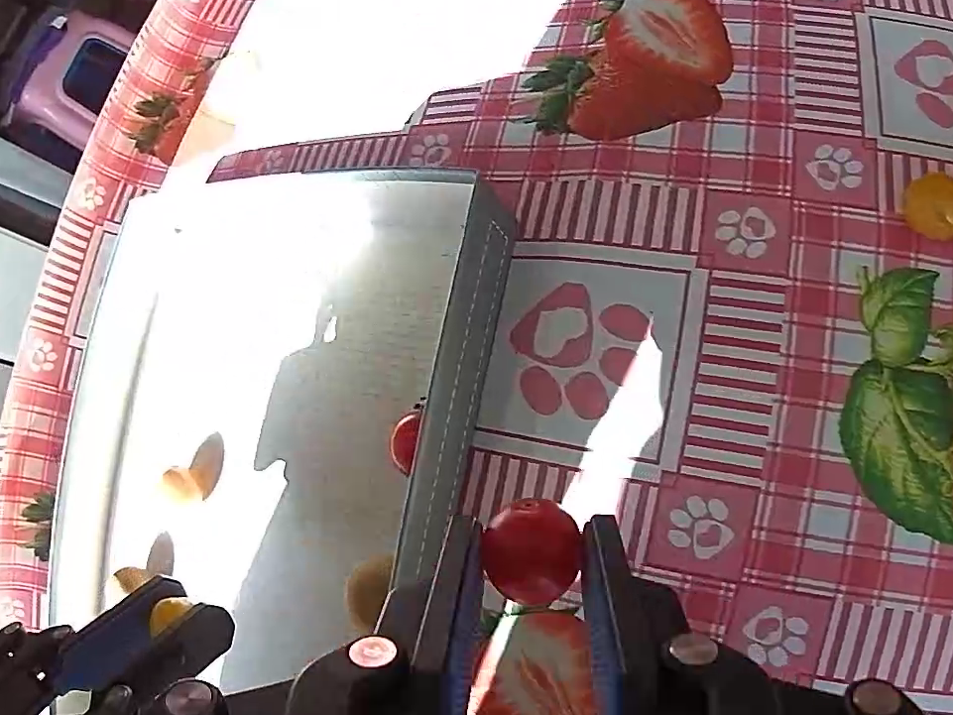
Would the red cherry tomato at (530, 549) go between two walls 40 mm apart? yes
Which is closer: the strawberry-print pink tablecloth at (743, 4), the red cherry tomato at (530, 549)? the red cherry tomato
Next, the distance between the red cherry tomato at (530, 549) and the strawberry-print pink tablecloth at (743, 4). around 220 mm
